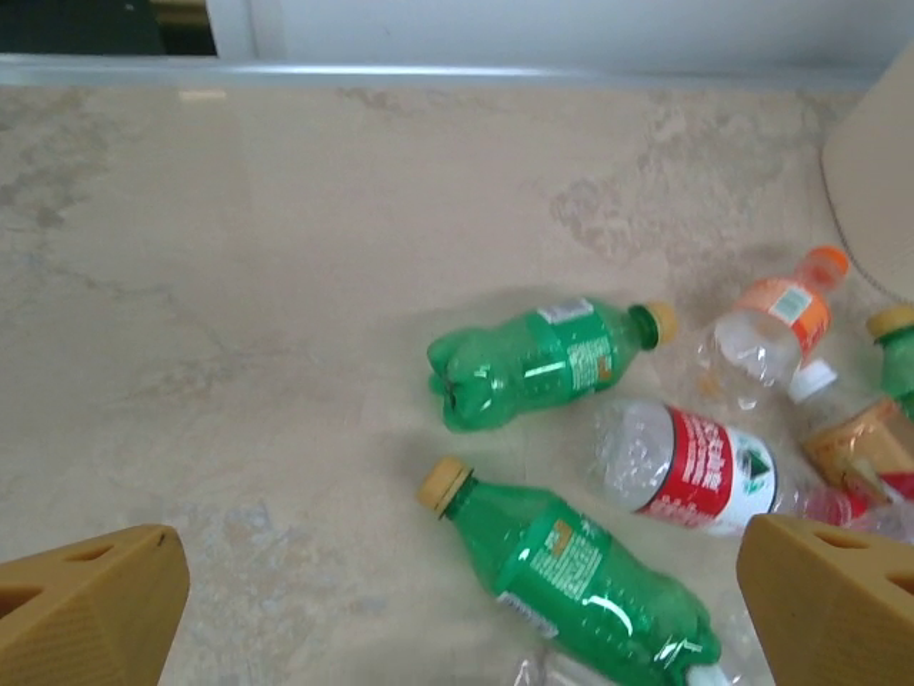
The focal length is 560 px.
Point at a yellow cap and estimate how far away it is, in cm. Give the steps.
Pixel: (449, 475)
Edge pixels: (426, 507), (459, 460)
Apparent size = √((459 - 426)² + (507 - 460)²) = 57 px
True size ≈ 2.9 cm
Depth = focal length × true size / apparent size = 560 × 2.9 / 57 = 28.5 cm
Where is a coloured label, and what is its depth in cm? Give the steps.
Pixel: (721, 478)
Edge pixels: (701, 528), (728, 428)
Apparent size = √((728 - 701)² + (528 - 428)²) = 104 px
True size ≈ 5.5 cm
Depth = focal length × true size / apparent size = 560 × 5.5 / 104 = 29.6 cm
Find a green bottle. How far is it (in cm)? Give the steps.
Pixel: (550, 356)
Edge pixels: (542, 309), (566, 402)
Apparent size = √((566 - 542)² + (402 - 309)²) = 96 px
True size ≈ 5.6 cm
Depth = focal length × true size / apparent size = 560 × 5.6 / 96 = 32.7 cm
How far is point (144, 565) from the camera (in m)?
0.084
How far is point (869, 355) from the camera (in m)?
0.421
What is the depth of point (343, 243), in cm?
39.9
